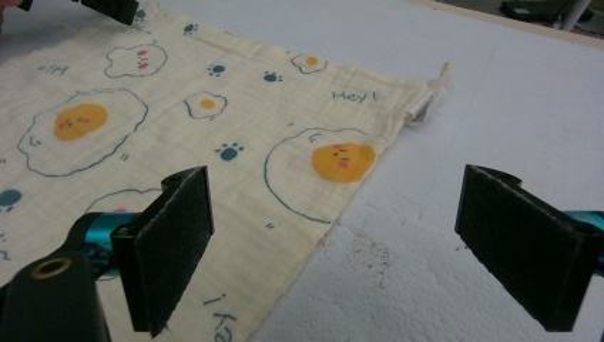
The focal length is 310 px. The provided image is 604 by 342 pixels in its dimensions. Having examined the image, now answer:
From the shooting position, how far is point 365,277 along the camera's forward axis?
14.3 centimetres

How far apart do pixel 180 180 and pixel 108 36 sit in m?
0.281

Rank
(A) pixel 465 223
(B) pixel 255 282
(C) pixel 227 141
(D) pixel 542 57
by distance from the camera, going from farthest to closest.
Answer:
(D) pixel 542 57 > (C) pixel 227 141 > (B) pixel 255 282 > (A) pixel 465 223

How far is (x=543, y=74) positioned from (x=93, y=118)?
34.7 cm

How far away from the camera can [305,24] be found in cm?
30.4

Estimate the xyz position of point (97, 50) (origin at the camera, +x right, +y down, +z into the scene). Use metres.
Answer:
(-0.182, -0.108, 0.274)

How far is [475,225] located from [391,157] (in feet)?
0.336

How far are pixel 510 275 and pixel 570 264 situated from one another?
18 mm

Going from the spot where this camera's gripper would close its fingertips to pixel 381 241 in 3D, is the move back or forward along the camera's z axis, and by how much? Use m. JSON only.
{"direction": "forward", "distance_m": 0.042}

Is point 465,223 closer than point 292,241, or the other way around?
point 465,223

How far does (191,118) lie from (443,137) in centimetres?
17.0

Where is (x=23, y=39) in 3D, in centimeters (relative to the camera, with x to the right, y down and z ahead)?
(-25.8, -12.3, 28.6)

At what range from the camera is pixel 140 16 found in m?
0.317

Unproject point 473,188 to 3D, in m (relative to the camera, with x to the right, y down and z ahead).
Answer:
(0.051, 0.005, 0.092)

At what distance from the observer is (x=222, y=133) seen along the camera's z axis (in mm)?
205

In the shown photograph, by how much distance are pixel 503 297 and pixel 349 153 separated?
10.6cm

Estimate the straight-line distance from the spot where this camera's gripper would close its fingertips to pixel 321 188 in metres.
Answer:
0.063

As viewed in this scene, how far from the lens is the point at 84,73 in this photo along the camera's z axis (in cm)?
25.0

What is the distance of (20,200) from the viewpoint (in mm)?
170

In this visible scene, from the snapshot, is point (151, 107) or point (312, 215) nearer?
point (312, 215)

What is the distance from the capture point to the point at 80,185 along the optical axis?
0.176 m

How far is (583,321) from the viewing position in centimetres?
13.2

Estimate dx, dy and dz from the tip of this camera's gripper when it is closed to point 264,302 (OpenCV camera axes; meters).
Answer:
(-0.025, 0.049, 0.023)

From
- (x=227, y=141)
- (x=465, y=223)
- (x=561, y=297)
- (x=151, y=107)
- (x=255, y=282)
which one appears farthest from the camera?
(x=151, y=107)

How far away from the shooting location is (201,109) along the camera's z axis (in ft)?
0.723

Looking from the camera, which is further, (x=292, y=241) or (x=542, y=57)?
(x=542, y=57)

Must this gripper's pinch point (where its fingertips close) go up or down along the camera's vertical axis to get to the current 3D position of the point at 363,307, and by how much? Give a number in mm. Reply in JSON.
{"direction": "down", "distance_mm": 51}
